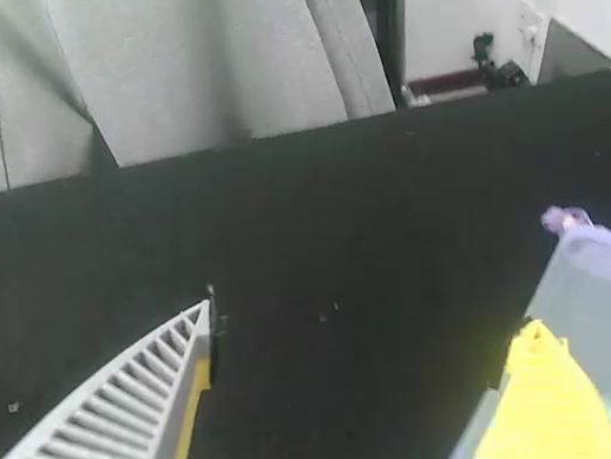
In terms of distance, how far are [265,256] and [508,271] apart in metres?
0.17

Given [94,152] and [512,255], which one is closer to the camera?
[512,255]

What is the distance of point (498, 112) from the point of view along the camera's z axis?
480 millimetres

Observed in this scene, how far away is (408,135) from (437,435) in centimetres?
27.9

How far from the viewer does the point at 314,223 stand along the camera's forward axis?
41.5cm

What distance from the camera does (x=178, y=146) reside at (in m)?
0.56

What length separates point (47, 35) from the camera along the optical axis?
487 millimetres

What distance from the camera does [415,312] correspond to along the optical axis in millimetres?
336

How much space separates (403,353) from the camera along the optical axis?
0.32 m

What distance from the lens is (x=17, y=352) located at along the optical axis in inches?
14.86

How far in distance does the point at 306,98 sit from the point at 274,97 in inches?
1.24

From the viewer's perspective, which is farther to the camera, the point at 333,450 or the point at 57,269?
the point at 57,269

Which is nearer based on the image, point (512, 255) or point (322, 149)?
point (512, 255)

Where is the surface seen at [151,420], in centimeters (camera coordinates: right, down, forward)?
(-2.6, 3.3, 9.1)

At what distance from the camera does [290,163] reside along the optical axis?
1.581 feet

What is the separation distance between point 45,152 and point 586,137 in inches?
19.58

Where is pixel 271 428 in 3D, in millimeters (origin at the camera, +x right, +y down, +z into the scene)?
(-19, 109, 294)

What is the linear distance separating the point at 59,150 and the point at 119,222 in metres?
0.14

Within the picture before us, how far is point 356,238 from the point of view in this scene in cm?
39.4

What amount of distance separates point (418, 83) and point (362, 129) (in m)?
0.64

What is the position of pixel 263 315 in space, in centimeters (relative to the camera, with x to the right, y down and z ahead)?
(-2.8, 5.7, 35.5)
